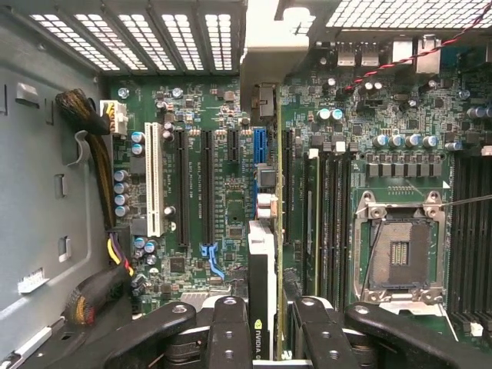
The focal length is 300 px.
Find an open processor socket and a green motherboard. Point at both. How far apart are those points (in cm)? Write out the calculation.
Open processor socket: pixel (400, 254), depth ≈ 24.7 cm
Green motherboard: pixel (207, 116), depth ≈ 23.6 cm
Gap across the image ≈ 19.2 cm
Depth gap = 24.7 - 23.6 = 1.1 cm
Total distance = √(gap across the image² + depth gap²) = √(19.2² + 1.1²) = 19.2 cm
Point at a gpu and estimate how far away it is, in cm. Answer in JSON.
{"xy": [261, 260], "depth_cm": 12.3}
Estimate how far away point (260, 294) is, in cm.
12.1
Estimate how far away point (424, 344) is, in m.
0.08
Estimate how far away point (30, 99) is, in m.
0.15
